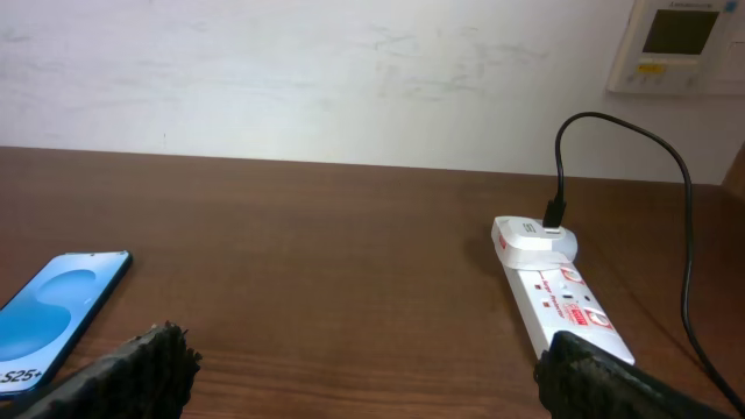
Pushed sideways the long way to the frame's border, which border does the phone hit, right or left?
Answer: Right
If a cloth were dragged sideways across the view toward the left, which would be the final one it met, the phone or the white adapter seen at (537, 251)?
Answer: The phone
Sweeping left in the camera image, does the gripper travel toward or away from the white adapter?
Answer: Away from
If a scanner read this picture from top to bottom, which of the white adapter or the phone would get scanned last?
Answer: The phone
